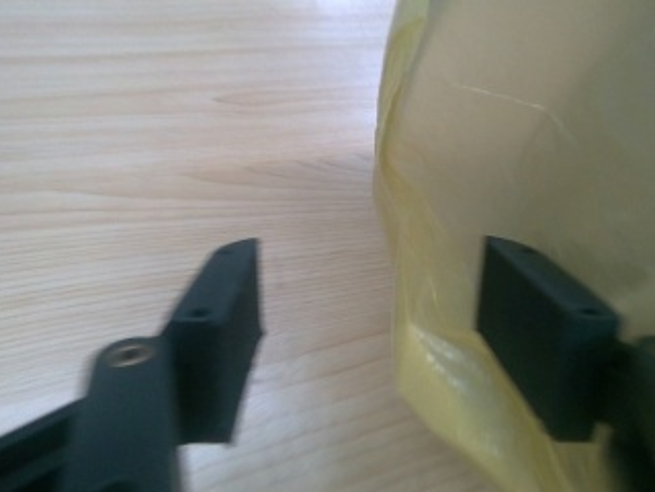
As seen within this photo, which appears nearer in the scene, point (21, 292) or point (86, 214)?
point (21, 292)

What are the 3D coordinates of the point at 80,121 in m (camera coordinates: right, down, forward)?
(-0.130, -0.065, 0.232)

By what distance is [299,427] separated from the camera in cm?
17.1

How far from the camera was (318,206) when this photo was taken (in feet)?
0.754

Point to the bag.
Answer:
(553, 132)

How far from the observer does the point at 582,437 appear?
0.248ft

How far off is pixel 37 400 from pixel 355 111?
218 millimetres

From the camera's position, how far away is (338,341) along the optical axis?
19.2 cm

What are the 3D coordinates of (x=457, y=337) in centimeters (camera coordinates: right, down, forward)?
(5.5, 3.9, 18.8)

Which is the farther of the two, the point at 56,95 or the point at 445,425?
the point at 56,95

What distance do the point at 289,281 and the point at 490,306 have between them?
0.115m

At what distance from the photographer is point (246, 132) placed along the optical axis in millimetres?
249

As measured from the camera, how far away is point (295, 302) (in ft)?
0.652

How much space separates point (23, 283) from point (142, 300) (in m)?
0.048

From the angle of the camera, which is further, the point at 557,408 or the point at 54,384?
the point at 54,384

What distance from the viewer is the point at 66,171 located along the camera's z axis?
0.214 meters

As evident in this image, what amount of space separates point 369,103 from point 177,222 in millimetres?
144

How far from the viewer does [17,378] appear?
162mm
